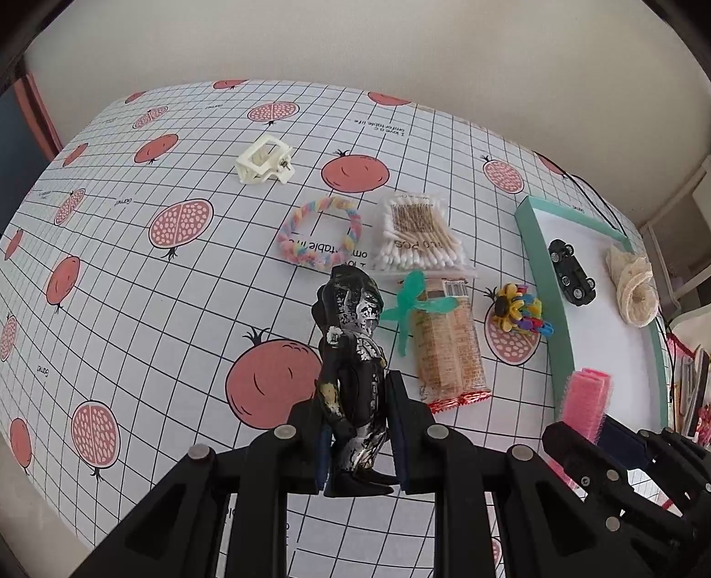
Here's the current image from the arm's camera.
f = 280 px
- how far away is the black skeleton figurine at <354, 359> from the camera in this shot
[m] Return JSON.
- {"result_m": 0.106}
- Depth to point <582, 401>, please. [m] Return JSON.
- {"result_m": 0.096}
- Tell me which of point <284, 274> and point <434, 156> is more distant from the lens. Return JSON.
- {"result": "point <434, 156>"}
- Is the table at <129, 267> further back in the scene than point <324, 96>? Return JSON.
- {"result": false}
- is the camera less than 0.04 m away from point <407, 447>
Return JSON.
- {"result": false}
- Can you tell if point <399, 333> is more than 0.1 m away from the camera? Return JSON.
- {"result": true}
